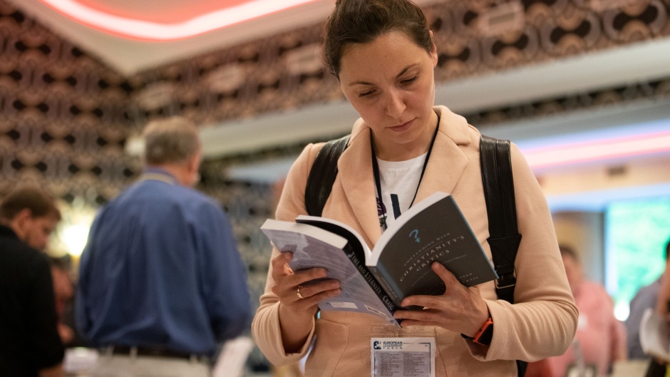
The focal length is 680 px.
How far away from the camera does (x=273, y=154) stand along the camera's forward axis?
747 centimetres

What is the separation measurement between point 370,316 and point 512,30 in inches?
162

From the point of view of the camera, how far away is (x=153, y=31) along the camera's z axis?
6.66m

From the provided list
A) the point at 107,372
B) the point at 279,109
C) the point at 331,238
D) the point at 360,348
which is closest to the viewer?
the point at 331,238

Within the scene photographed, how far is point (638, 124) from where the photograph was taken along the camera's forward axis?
228 inches

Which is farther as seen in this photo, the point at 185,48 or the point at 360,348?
the point at 185,48

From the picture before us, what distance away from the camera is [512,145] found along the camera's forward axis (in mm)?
1362

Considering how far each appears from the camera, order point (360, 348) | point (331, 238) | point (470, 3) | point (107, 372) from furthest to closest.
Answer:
1. point (470, 3)
2. point (107, 372)
3. point (360, 348)
4. point (331, 238)

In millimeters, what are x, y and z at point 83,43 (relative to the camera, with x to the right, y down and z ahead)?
(-2623, -1506, 7105)

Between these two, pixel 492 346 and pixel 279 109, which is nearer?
pixel 492 346

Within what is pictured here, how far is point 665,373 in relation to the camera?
246 centimetres

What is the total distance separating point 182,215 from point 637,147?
505 centimetres

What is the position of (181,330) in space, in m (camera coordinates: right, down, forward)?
(-0.58, 0.54, 2.59)

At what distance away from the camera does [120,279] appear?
2645mm

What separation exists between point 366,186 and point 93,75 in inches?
260

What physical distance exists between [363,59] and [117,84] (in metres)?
6.70

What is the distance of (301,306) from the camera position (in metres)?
1.24

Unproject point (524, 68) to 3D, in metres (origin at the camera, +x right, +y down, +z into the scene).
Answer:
(1.38, -0.88, 4.97)

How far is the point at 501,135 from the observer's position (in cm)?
651

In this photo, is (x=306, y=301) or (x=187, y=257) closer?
(x=306, y=301)

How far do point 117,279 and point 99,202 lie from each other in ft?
16.1

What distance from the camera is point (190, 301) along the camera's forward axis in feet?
8.59

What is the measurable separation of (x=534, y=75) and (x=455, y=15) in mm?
772
